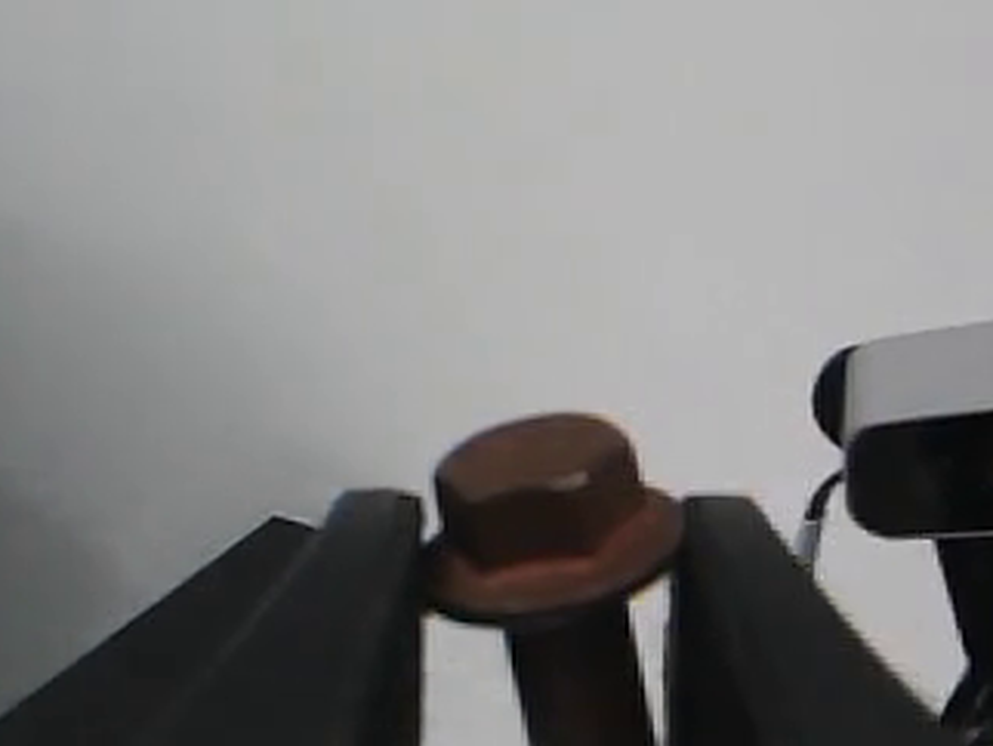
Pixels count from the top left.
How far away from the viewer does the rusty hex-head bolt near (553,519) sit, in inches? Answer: 4.2 inches
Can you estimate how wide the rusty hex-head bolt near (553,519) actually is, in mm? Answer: 16 millimetres
